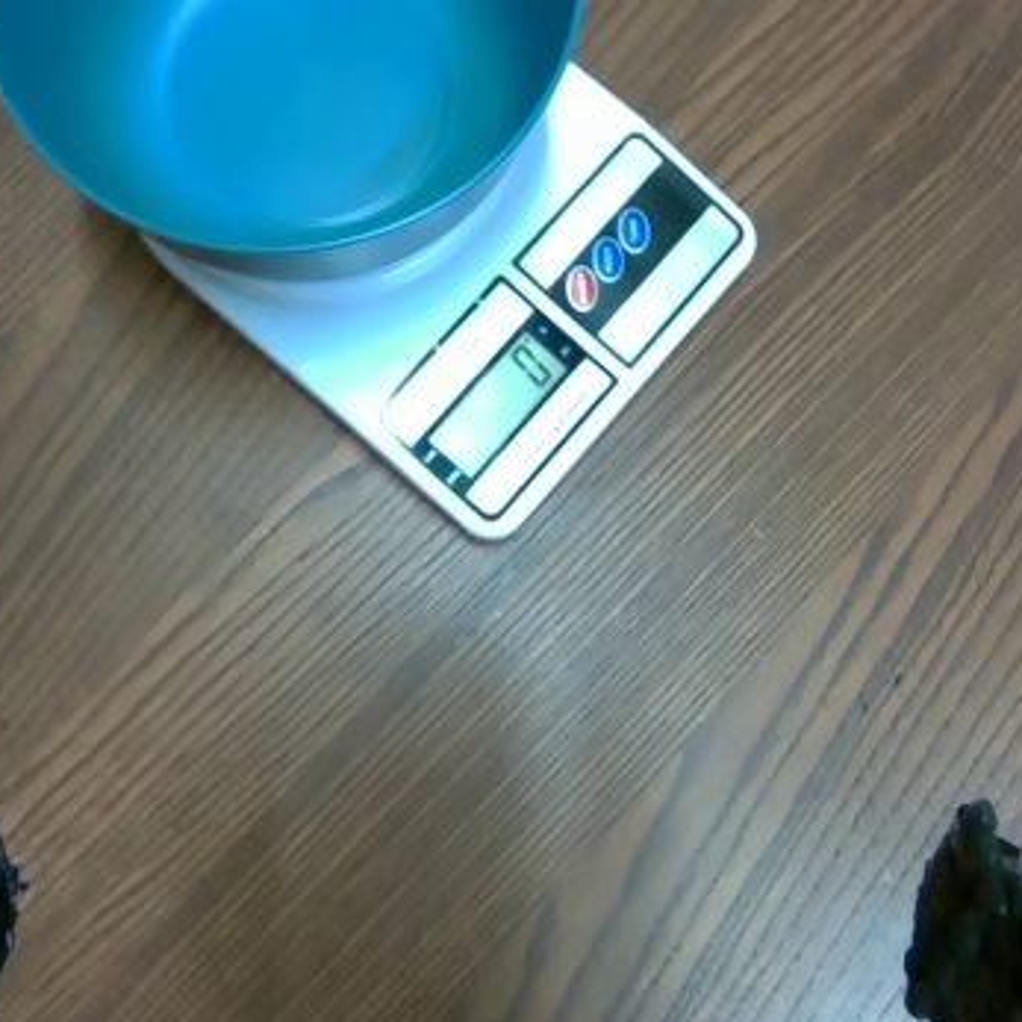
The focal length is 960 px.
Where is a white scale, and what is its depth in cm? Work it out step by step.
Position in the image: (478, 354)
Edges: (321, 401), (600, 85)
Apparent size = √((600 - 321)² + (401 - 85)²) = 422 px
True size ≈ 15.2 cm
Depth = focal length · true size / apparent size = 960 · 15.2 / 422 = 34.6 cm
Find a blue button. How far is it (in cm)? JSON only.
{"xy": [634, 225], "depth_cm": 34.0}
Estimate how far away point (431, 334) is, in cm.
32.9
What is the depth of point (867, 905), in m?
0.33
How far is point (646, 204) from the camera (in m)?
0.34
